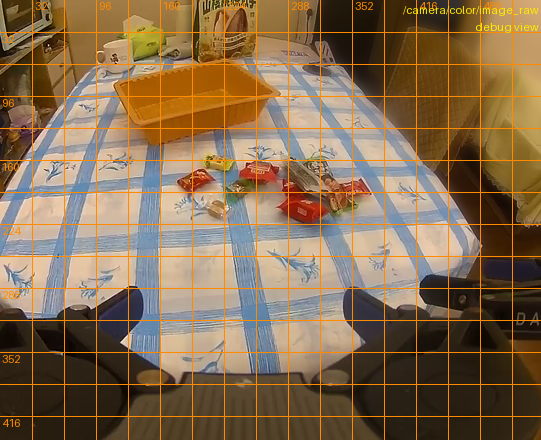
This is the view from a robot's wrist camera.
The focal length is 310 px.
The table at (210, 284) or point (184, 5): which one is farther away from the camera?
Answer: Point (184, 5).
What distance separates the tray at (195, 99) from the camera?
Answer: About 622 mm.
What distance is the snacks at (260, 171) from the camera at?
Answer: About 426 mm.
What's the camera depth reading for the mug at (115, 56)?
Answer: About 670 mm.
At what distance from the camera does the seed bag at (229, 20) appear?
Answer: About 729 mm.
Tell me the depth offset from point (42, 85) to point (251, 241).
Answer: About -646 mm.
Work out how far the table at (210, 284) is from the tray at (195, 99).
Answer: About 450 mm.
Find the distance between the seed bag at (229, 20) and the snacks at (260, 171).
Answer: About 582 mm.
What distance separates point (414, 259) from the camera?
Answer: About 398 mm.
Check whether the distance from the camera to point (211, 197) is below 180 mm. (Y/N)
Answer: N.
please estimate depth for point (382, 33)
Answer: About 2552 mm.
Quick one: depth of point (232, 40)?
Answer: About 783 mm.
